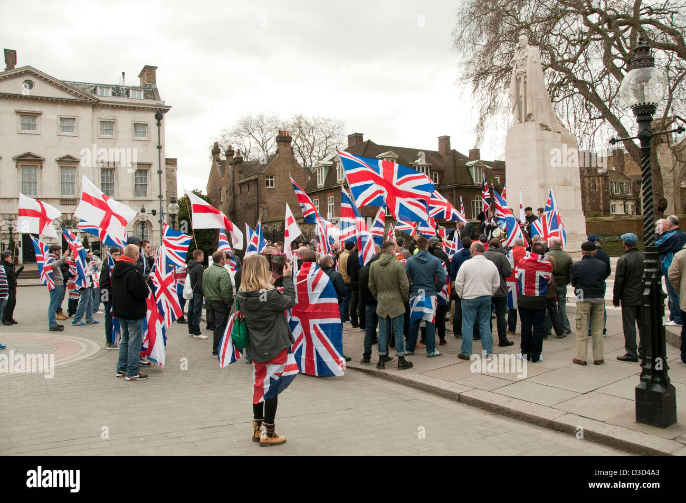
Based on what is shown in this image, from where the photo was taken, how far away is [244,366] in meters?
9.15

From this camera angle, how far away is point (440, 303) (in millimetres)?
9781

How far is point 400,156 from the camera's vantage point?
5000 centimetres

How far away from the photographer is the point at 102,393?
7164 mm

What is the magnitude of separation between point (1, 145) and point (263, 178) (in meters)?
21.9

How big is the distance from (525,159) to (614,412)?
38.9ft

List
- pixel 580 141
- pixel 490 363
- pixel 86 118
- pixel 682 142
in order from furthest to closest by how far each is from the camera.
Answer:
1. pixel 86 118
2. pixel 682 142
3. pixel 580 141
4. pixel 490 363

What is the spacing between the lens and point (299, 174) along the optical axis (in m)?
52.8

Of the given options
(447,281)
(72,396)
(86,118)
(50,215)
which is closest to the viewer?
(72,396)

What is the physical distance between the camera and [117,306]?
25.4 ft

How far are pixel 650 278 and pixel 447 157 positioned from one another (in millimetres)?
48047

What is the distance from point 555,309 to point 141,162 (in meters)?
44.2

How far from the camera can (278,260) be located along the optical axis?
21.8ft

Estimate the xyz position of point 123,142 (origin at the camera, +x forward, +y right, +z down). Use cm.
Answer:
(4656, -1988, -986)

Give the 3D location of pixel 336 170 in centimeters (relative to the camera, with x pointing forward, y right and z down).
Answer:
(4916, -63, -778)

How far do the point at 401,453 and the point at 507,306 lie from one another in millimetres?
6687

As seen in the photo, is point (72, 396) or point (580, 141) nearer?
point (72, 396)

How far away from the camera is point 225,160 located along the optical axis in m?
60.7

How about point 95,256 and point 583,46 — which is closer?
point 95,256

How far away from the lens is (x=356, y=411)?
6.41 metres

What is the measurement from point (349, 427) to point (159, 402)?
2674mm

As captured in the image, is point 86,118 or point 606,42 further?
point 86,118

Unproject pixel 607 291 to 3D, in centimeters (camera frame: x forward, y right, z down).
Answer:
(1520, 783, 117)
